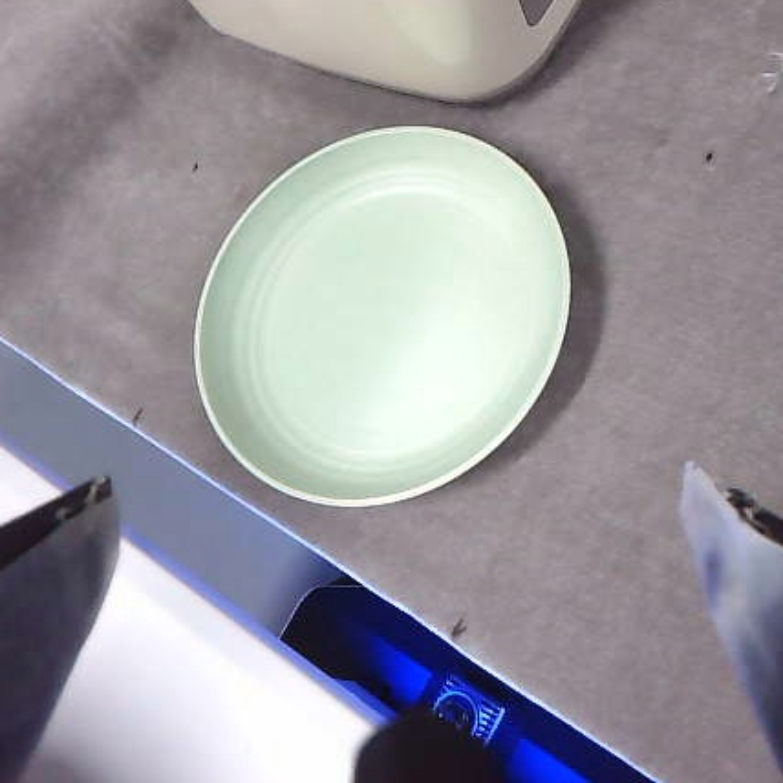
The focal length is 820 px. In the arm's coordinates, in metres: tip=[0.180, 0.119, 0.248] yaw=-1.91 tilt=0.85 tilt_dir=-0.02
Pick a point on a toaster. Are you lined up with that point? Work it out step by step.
Toaster: at (434, 0)
Going straight down, the gripper lands at: (593, 631)
Offset right in the picture ≈ -0.035 m
Offset up in the picture ≈ 0.250 m
Picture right, in the arm's axes = (cos(yaw), sin(yaw)) = (cos(-1.91), sin(-1.91)) = (-0.333, -0.943)
Picture up, in the arm's axes = (-sin(yaw), cos(yaw)) = (0.943, -0.333)
Move = offset right × picture right + offset up × picture up = -0.035 × (-0.333, -0.943) + 0.250 × (0.943, -0.333) = (0.247, -0.050) m
Target = tip + move = (0.180, 0.119) + (0.247, -0.050) = (0.427, 0.069) m
Length of the move = √(0.247² + (-0.050)²) = 0.252 m
Lined up (within 0.02 m)? 0.252 ≥ 0.02, so no
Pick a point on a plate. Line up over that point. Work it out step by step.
Plate: at (385, 302)
Going straight down, the gripper lands at: (593, 631)
Offset right in the picture ≈ -0.093 m
Offset up in the picture ≈ 0.160 m
Picture right, in the arm's axes = (cos(yaw), sin(yaw)) = (cos(-1.91), sin(-1.91)) = (-0.333, -0.943)
Picture up, in the arm's axes = (-sin(yaw), cos(yaw)) = (0.943, -0.333)
Move = offset right × picture right + offset up × picture up = -0.093 × (-0.333, -0.943) + 0.160 × (0.943, -0.333) = (0.182, 0.034) m
Target = tip + move = (0.180, 0.119) + (0.182, 0.034) = (0.362, 0.153) m
Length of the move = √(0.182² + 0.034²) = 0.185 m
Lined up already (within 0.02 m)? 0.185 ≥ 0.02, so no
